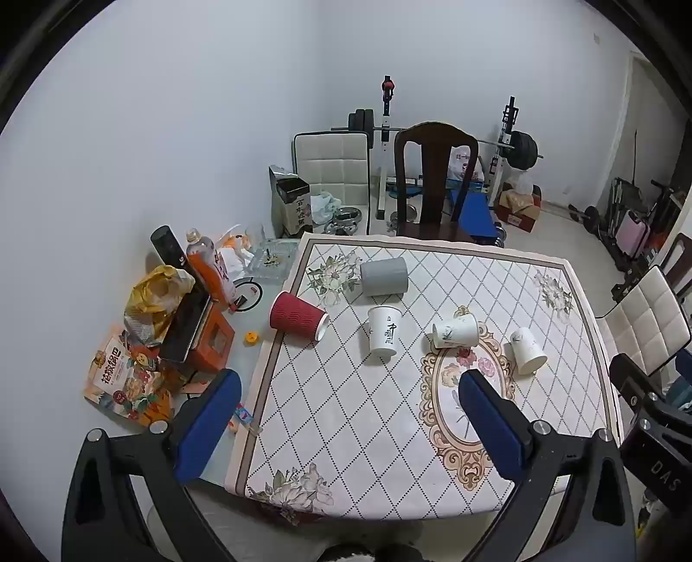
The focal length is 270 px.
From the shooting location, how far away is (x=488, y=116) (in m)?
1.672

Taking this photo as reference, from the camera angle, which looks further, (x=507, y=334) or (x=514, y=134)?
(x=514, y=134)

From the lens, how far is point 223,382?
0.325ft

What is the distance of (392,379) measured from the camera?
511mm

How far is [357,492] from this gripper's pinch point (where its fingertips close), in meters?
0.397

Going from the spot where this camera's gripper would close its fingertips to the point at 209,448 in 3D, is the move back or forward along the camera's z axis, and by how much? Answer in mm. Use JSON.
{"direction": "back", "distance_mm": 52}

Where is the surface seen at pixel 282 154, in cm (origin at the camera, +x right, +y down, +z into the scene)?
(-33.0, -69.4, 118.0)

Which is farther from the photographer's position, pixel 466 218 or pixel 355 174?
pixel 466 218

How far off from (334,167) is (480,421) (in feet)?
4.788

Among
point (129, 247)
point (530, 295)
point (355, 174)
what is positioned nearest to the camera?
point (129, 247)

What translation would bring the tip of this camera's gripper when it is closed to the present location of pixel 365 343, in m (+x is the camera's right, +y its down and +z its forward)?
(0.038, 0.076, 0.435)

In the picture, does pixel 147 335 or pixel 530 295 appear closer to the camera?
pixel 147 335

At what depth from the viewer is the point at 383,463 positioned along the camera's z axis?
40.3 cm

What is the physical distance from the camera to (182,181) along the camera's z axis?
558 mm

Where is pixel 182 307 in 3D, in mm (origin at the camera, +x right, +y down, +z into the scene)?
(-358, 32, 495)

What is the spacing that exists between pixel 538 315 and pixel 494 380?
251mm

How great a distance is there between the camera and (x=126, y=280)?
424 millimetres

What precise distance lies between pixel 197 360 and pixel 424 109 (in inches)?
90.03

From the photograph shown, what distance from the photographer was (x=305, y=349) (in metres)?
0.563

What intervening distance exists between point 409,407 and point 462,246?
0.513 meters

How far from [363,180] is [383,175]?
943mm

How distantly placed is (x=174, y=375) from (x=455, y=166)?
2.229 meters

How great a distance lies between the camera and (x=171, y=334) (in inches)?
17.70

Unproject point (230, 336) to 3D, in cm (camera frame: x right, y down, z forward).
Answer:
(-27.6, 10.3, 57.6)

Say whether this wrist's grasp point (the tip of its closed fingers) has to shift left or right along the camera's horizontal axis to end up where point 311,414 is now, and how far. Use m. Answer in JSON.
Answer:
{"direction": "left", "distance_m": 0.070}

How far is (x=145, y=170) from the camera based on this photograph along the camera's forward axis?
0.421 m

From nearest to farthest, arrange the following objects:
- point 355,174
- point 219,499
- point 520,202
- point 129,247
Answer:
point 129,247 → point 219,499 → point 355,174 → point 520,202
